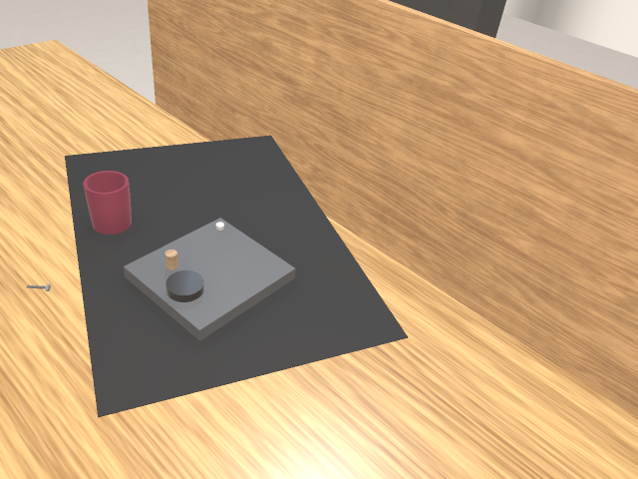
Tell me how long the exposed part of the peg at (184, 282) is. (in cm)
approx. 1.2 cm
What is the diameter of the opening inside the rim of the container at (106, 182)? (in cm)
approx. 5.4 cm
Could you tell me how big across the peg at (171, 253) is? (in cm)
approx. 1.6 cm
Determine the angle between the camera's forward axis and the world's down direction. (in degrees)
approx. 52°
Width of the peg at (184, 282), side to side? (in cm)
approx. 4.8 cm
